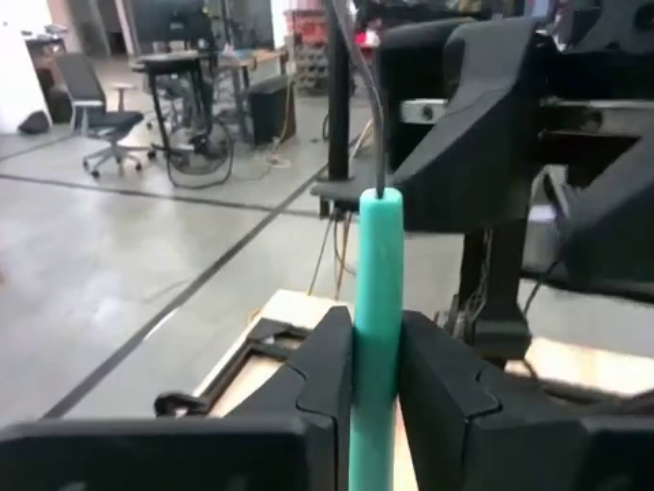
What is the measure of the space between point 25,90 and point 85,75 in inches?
72.12

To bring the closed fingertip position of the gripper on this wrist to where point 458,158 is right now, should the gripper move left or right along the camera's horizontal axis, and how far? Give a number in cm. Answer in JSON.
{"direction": "right", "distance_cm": 2.1}

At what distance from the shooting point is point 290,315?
0.82m

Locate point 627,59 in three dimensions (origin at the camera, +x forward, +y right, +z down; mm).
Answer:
(126, 87, -54)

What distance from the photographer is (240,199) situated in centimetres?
340.0

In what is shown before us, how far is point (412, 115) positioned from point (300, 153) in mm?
4249

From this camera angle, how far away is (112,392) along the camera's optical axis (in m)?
1.78

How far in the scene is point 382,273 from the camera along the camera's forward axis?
0.287 ft

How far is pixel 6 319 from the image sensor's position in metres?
2.24

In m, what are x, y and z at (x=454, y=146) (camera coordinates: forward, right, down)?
(0.107, 0.031, -0.024)

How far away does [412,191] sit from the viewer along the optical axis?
0.10 meters

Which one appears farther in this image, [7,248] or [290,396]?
[7,248]

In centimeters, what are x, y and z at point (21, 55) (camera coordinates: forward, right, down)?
(470.1, -325.4, -202.3)

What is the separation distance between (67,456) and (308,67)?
17.011 feet

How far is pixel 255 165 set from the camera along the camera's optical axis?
4.06 meters

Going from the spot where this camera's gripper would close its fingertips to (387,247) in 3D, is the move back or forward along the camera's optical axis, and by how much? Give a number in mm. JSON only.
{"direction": "back", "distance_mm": 22}

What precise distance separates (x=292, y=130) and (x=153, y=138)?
4.328 feet

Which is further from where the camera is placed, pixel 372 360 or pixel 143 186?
pixel 143 186

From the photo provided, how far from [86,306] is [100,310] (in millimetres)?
93

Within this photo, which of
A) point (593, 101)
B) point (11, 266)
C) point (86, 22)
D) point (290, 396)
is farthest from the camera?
point (86, 22)

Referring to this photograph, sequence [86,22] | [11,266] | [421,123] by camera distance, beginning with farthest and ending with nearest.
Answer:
[86,22]
[11,266]
[421,123]

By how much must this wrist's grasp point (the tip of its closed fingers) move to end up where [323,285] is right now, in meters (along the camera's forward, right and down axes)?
(2.225, -0.029, 0.192)

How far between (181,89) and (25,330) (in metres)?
2.30

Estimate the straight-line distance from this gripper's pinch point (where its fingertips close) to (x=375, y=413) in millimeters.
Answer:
23

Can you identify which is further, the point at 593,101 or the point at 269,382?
the point at 593,101

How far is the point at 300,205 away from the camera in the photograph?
326.7 centimetres

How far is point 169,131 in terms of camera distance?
12.749 feet
